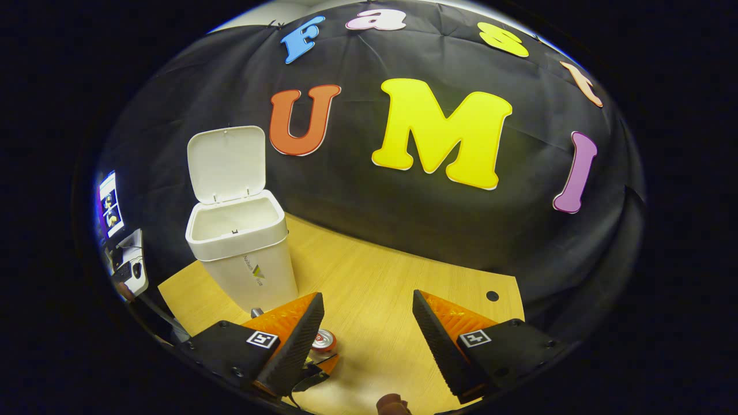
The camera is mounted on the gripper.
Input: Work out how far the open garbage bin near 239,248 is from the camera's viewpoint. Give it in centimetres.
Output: 24.2 centimetres.
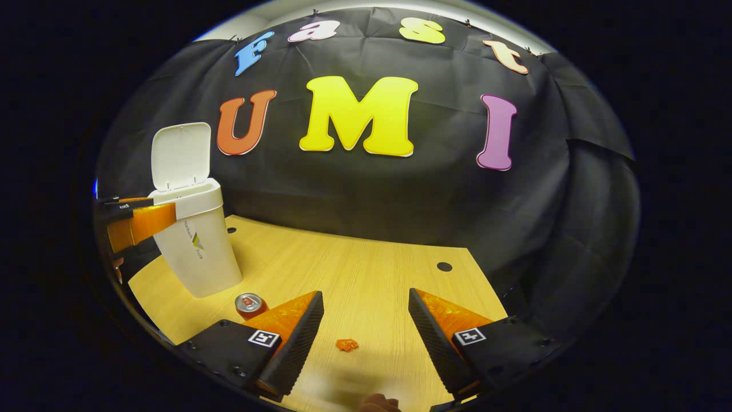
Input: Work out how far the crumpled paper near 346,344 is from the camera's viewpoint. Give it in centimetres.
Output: 24.8 centimetres.
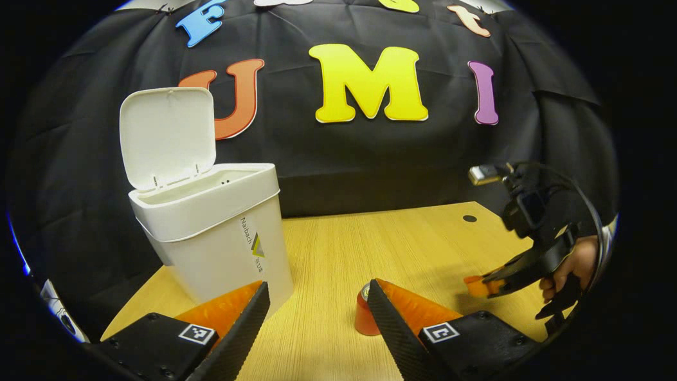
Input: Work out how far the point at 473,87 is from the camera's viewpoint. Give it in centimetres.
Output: 51.8 centimetres.
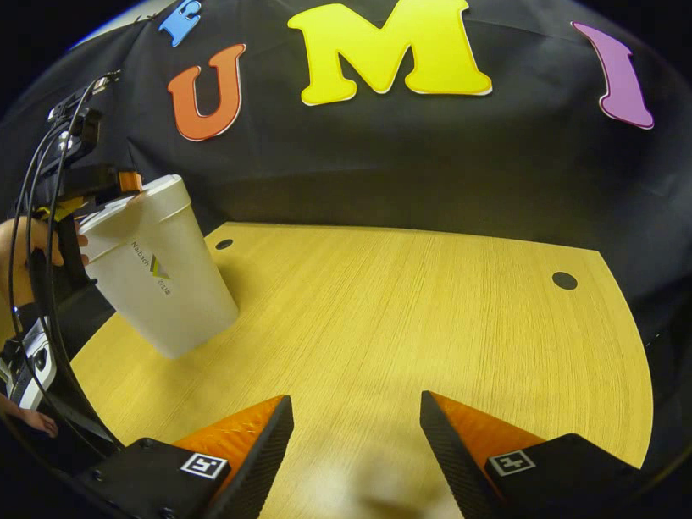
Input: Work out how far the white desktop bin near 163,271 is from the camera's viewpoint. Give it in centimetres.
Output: 32.0 centimetres.
